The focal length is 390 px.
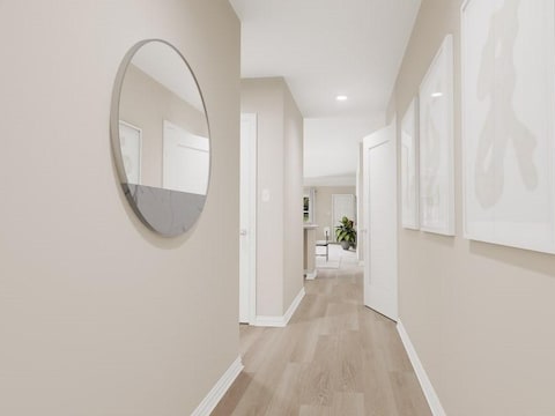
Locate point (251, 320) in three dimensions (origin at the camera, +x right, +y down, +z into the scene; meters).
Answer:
(-0.24, 1.09, 3.84)

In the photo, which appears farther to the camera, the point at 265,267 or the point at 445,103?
the point at 265,267

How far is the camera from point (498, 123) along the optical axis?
1120 millimetres

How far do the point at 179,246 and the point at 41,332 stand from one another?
2.70ft

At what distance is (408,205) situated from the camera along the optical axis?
2.99m

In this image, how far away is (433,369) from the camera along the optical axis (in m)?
2.16

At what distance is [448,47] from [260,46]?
73.3 inches

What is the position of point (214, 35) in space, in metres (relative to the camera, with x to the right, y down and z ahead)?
(-0.36, -1.00, 2.32)

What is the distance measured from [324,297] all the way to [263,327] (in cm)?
151

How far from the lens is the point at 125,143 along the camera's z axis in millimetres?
1402

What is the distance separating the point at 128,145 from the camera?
4.68ft

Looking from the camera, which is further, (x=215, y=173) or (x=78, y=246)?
(x=215, y=173)

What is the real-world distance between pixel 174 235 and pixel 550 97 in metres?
1.43

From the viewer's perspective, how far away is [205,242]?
214cm

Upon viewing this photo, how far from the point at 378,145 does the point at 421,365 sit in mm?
2553

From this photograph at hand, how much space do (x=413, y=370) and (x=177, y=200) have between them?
6.56ft

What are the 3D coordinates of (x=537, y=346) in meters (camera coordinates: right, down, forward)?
(0.64, 0.34, 0.92)

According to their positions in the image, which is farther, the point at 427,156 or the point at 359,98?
the point at 359,98

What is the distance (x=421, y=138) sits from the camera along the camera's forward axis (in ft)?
8.15

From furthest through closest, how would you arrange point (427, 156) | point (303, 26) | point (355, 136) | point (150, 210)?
1. point (355, 136)
2. point (303, 26)
3. point (427, 156)
4. point (150, 210)

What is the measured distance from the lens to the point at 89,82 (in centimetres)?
122

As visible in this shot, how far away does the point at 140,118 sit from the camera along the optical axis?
1.52m

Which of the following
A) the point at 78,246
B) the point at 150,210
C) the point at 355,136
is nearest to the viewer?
the point at 78,246
